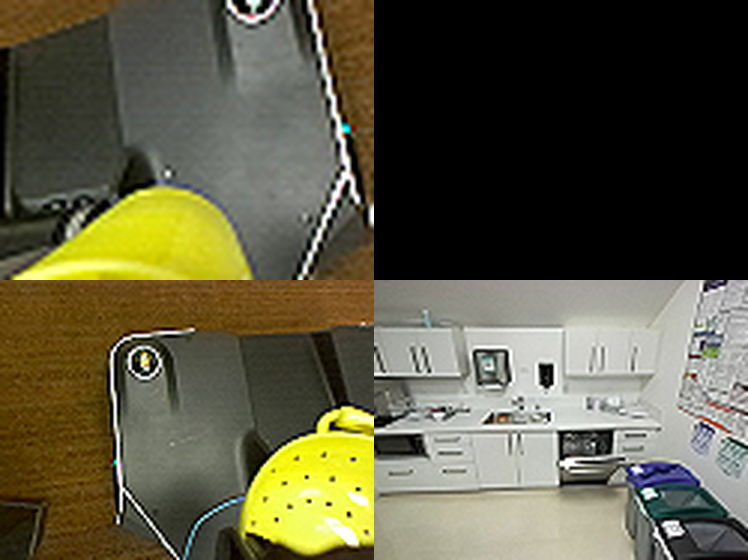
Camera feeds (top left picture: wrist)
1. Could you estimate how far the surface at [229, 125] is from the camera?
44.3 centimeters
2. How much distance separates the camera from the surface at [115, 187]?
45.2 centimeters
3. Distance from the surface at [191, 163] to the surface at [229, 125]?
5.6 centimeters
